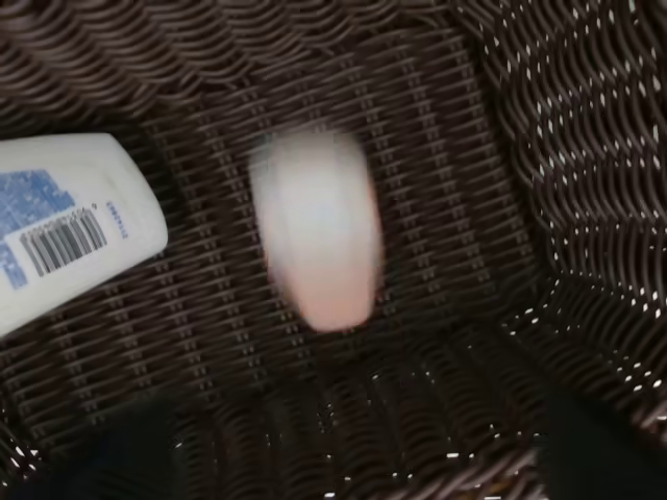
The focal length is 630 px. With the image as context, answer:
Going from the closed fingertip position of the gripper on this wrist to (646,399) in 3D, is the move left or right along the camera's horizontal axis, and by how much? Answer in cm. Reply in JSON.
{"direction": "right", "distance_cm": 8.8}

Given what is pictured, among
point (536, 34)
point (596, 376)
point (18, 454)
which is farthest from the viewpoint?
point (18, 454)

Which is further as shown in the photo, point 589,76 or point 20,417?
point 20,417

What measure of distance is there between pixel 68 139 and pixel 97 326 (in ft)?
0.28

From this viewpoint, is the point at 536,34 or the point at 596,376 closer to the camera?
the point at 596,376

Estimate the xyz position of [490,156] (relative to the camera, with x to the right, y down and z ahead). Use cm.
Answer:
(6.3, -4.1, 26.5)

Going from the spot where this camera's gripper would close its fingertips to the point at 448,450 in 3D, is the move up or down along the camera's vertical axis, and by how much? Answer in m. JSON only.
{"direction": "down", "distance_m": 0.031}

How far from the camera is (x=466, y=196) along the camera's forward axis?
267 millimetres

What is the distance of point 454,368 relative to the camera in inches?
9.54

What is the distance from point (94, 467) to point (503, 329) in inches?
7.73

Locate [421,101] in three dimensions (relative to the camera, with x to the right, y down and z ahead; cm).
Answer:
(3.4, -6.3, 26.0)

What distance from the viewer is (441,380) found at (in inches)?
9.32

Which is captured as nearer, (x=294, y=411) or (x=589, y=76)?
(x=589, y=76)

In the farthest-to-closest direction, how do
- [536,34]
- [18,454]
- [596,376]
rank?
[18,454]
[536,34]
[596,376]

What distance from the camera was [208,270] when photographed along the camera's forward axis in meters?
0.27

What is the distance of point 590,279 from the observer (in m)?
0.24

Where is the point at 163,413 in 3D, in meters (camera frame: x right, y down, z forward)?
(-0.032, 0.029, 0.117)

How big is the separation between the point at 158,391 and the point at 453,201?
0.15 meters

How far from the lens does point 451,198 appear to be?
0.875 ft

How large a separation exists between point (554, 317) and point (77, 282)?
0.17 m

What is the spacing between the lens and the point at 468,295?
273mm

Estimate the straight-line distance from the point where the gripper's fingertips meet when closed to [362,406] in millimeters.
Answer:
117

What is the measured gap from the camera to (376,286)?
0.27 meters

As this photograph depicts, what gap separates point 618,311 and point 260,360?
14.3 cm

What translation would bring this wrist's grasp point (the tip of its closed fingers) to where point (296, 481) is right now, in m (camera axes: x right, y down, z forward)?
(-0.017, 0.044, 0.084)

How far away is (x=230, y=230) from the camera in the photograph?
0.26 m

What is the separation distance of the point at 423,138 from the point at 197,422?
151 mm
